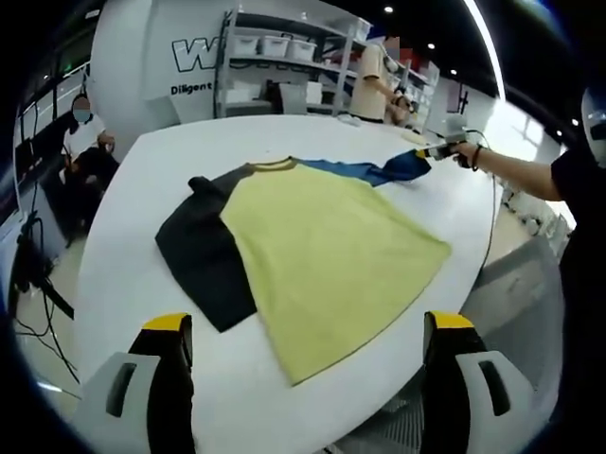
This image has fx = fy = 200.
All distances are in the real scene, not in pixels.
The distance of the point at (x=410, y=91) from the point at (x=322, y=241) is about 4.351m.
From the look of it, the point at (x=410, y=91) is 2.967m from the camera.
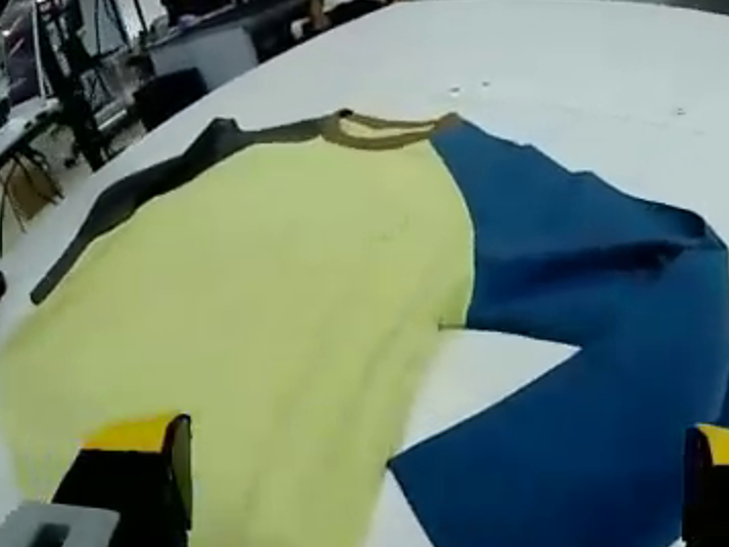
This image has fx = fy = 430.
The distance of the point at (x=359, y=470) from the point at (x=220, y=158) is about 0.348m.
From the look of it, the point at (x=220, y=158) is 0.412m from the camera.
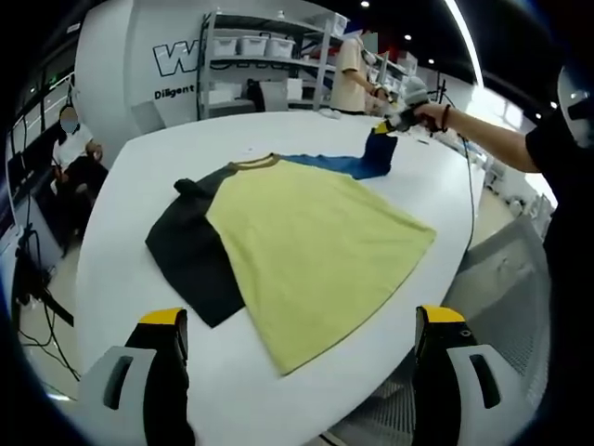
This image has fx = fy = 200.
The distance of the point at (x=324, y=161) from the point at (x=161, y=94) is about 2.491m.
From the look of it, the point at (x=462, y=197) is 0.539m from the camera.
